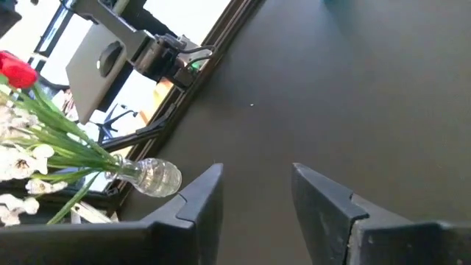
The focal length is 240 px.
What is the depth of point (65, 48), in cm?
233.3
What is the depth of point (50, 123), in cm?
31.0
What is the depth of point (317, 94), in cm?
36.9
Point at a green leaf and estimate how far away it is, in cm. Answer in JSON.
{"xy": [81, 193], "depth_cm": 33.9}
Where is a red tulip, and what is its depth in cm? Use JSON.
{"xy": [17, 70], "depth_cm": 28.7}
